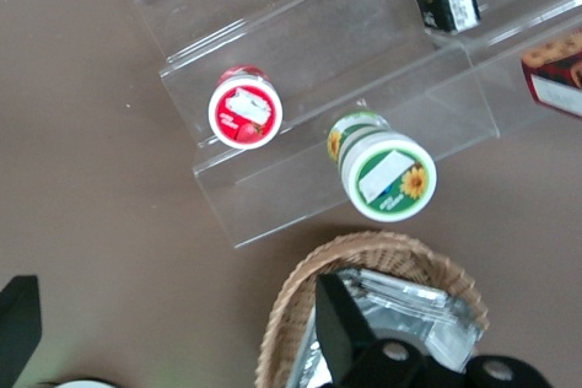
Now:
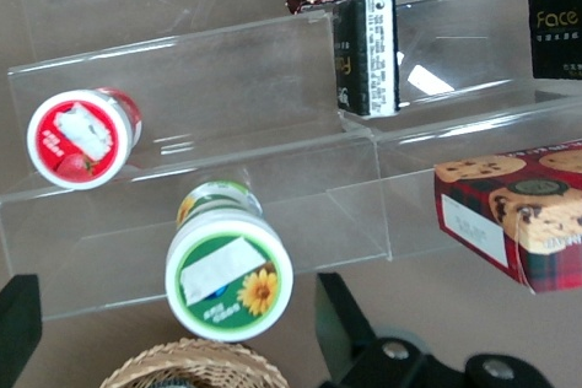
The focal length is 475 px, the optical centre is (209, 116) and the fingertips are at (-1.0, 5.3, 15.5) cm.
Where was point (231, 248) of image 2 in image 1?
[388, 159]
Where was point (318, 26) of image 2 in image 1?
out of view
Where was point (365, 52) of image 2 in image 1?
out of view
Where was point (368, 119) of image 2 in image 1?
[456, 34]
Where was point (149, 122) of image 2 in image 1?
[277, 81]
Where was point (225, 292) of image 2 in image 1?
[391, 189]
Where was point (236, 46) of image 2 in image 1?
[328, 2]
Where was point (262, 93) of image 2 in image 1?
[359, 33]
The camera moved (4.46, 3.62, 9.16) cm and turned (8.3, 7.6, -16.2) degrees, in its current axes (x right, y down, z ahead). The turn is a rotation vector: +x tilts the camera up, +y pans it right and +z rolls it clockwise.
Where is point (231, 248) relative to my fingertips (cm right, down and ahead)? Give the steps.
Same point in image 1: (388, 159)
Lens distortion: small
With the camera's turn undone = (388, 159) rotated by (-8.3, -7.6, 16.2) degrees = (296, 266)
Shift in x = 296 − 231 = 65 px
Pixels from centre = 296 − 209 = 87 px
Depth = (focal length × move right − pixels from centre × move ahead) / shift = (475 × 4.46 − 87 × 9.16) / 65 = (2118.5 − 796.92) / 65 = 1321.58 / 65 = 20.3 cm
Right of the camera = (x − centre x) × depth / focal length = (231 − 209) × 20.3 / 475 = 0.9 cm
Down from the camera = (y − centre y) × depth / focal length = (248 − 116) × 20.3 / 475 = 5.6 cm
From the fingertips = (right, down, depth) − fingertips = (0.9, 5.6, 20.3) − (-1.0, 5.3, 15.5) = (1.9, 0.3, 4.8) cm
If I closed now, would that point be between the fingertips? no
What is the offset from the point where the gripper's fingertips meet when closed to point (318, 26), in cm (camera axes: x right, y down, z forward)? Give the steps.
Same point in image 1: out of view, so can't triangulate
Estimated depth ≈ 33.7 cm
Right of the camera = (x − centre x) × depth / focal length = (318 − 209) × 33.7 / 475 = 7.7 cm
Down from the camera = (y − centre y) × depth / focal length = (26 − 116) × 33.7 / 475 = -6.4 cm
From the fingertips = (right, down, depth) − fingertips = (7.7, -6.4, 33.7) − (-1.0, 5.3, 15.5) = (8.7, -11.7, 18.2) cm
If I closed now, would that point be between the fingertips? no
